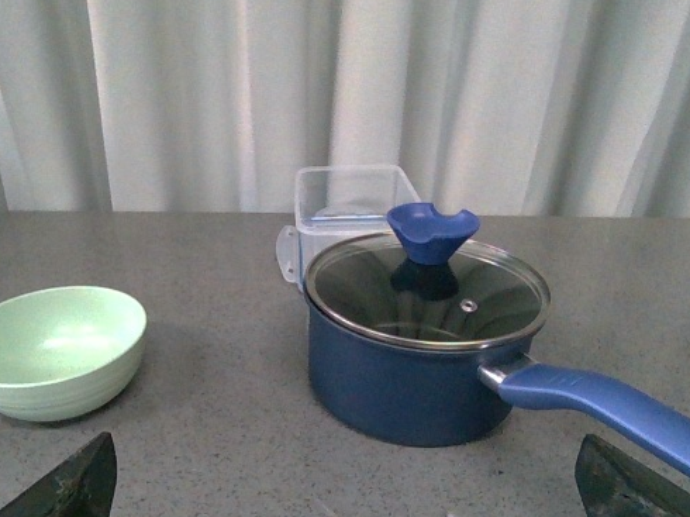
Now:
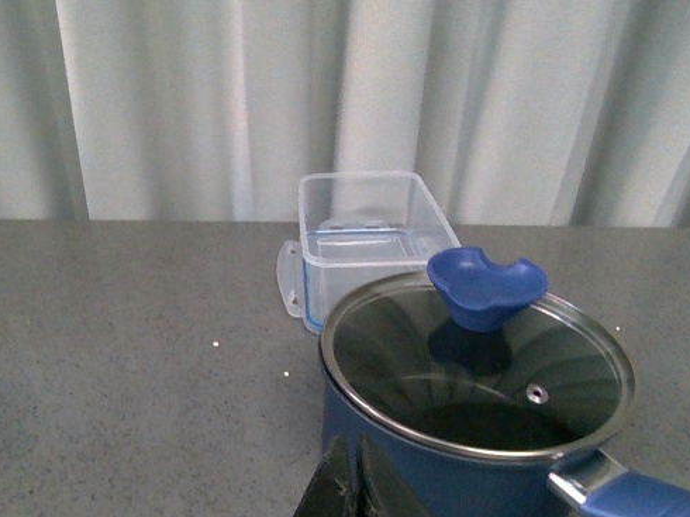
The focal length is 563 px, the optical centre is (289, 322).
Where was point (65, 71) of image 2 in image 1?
[95, 79]
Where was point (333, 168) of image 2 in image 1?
[327, 164]
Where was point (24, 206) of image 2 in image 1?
[56, 199]
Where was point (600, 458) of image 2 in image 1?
[522, 358]
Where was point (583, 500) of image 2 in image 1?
[501, 381]
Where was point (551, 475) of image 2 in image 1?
[480, 367]
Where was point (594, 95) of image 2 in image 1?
[556, 98]
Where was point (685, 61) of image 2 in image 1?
[633, 69]
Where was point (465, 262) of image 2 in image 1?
[418, 213]
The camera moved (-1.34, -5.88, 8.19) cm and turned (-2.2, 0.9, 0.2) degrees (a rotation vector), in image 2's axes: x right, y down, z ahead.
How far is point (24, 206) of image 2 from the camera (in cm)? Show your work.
Match in image 1: (56, 199)
Lens distortion: small
With the camera's turn undone = (56, 199) rotated by (2.2, -0.9, -0.2) degrees = (43, 176)
Disparity in y = 176 - 206 = -30 px
Pixels from centre = 176 - 322 = -146 px
Depth = (focal length · move down - pixels from centre · move ahead) / disparity = (563 · (-5.88) - (-146) · 8.19) / (-30) = (-3310.44 - (-1195.74)) / (-30) = -2114.7 / (-30) = 70.5 cm
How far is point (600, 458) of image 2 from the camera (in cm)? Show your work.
Match in image 1: (522, 358)
Lens distortion: small
With the camera's turn undone = (522, 358) rotated by (2.2, -0.9, -0.2) degrees = (511, 335)
Disparity in y = 335 - 458 = -123 px
Pixels from centre = 335 - 322 = 13 px
Depth = (focal length · move down - pixels from centre · move ahead) / disparity = (563 · (-5.88) - 13 · 8.19) / (-123) = (-3310.44 - 106.47) / (-123) = -3416.91 / (-123) = 27.8 cm
